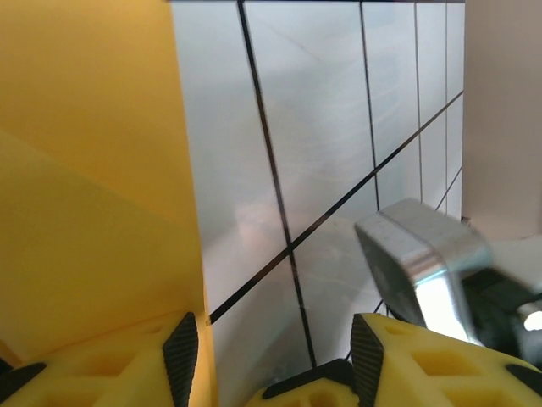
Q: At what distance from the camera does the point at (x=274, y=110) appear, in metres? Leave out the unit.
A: 0.134
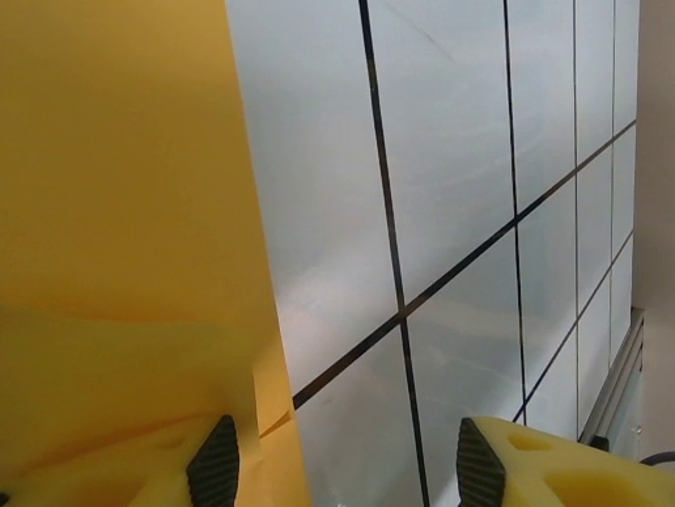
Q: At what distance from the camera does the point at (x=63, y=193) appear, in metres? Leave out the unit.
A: 0.075
